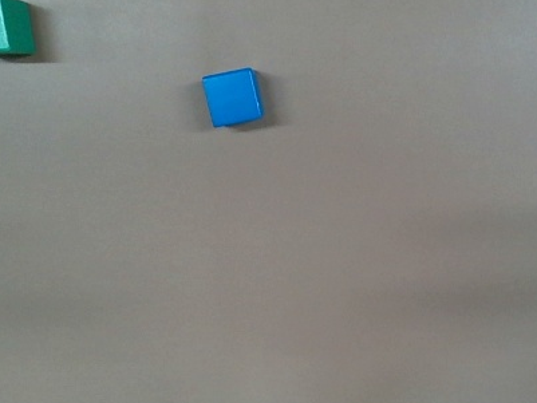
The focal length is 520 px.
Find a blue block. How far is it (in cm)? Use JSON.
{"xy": [232, 97], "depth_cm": 51.1}
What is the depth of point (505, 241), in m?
0.62
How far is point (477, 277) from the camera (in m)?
0.63
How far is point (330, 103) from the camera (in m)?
0.56
